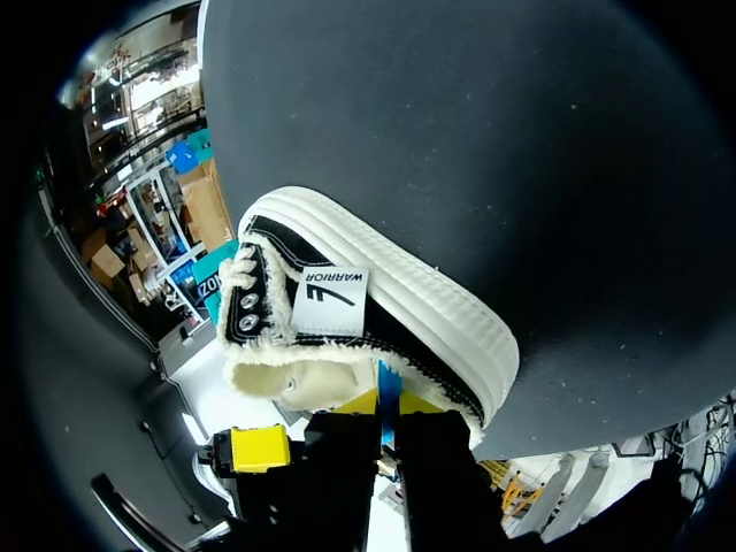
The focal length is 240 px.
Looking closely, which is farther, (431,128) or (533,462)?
(533,462)

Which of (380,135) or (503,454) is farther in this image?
(503,454)

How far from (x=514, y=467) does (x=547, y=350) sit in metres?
2.645

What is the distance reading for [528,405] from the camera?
0.402 ft

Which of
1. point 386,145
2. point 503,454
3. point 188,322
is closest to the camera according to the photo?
point 386,145

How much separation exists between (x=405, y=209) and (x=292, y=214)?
77 mm

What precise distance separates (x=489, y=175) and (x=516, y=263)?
0.037 metres

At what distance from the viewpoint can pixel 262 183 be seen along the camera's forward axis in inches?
8.91

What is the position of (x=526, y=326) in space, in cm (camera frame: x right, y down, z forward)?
(6.7, 1.6, 9.9)

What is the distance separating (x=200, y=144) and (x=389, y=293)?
1396 mm

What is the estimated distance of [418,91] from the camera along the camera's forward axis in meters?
0.069

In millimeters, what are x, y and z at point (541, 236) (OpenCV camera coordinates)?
(57, -21, 73)

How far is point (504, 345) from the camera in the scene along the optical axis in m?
0.105

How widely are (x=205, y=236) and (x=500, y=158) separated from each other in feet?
3.365

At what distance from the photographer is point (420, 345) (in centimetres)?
10.2

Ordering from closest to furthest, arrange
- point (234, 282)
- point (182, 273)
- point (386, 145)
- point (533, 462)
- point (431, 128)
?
point (431, 128) → point (386, 145) → point (234, 282) → point (533, 462) → point (182, 273)

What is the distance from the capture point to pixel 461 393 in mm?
95

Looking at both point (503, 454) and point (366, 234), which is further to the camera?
point (503, 454)

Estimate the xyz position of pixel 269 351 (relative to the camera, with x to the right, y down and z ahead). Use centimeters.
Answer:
(-5.1, 2.6, 9.8)

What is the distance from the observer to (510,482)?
1.751m

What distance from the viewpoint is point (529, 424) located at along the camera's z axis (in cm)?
13.0

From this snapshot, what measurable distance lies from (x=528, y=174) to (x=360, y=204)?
96 mm

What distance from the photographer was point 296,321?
109mm
